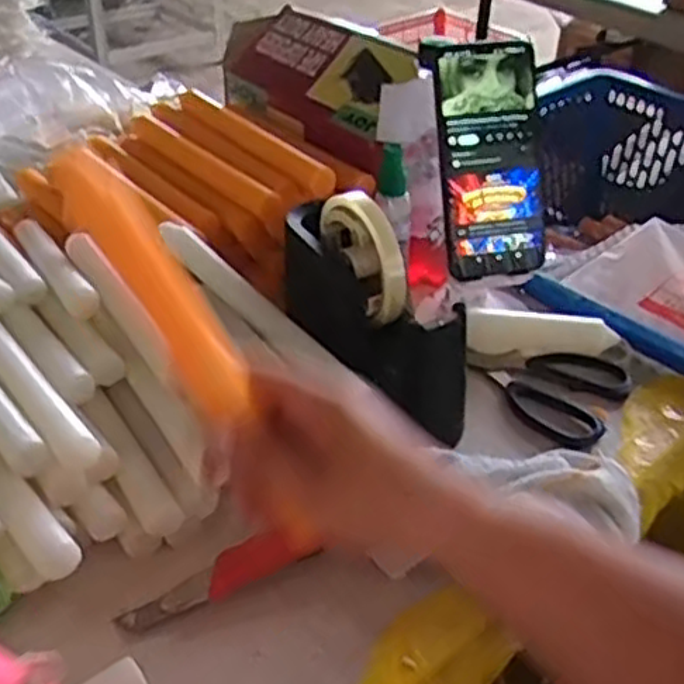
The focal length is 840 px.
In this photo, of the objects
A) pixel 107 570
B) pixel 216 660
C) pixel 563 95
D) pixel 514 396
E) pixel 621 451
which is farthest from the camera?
pixel 563 95

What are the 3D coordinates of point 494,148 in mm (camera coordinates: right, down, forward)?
(109, -138, 599)

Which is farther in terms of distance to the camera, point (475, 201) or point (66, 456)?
point (475, 201)

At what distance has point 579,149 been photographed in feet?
3.582

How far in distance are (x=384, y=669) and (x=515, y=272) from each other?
1.028ft

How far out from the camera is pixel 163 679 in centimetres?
42.7

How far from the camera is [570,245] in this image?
1.058m

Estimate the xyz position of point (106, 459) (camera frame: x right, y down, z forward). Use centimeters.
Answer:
(-13.4, 6.7, 48.7)

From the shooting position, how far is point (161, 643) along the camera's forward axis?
0.445 m

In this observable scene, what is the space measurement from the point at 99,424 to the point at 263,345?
0.391ft

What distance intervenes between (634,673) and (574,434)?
0.238 m

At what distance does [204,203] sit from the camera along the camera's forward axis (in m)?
0.680

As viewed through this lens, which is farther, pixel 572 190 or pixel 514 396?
pixel 572 190

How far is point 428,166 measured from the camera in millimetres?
656

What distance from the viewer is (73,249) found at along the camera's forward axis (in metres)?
0.648

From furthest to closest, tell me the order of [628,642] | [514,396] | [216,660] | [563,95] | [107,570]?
[563,95]
[514,396]
[107,570]
[216,660]
[628,642]

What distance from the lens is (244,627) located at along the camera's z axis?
45.1 cm

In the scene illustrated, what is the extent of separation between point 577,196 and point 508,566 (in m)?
0.856

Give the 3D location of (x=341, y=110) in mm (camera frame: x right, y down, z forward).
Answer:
(0, -200, 736)

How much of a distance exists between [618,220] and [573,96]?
6.71 inches

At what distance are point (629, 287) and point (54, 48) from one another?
86.1 cm

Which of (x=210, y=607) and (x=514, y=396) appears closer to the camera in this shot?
(x=210, y=607)

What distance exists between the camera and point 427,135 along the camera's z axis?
65.0 centimetres
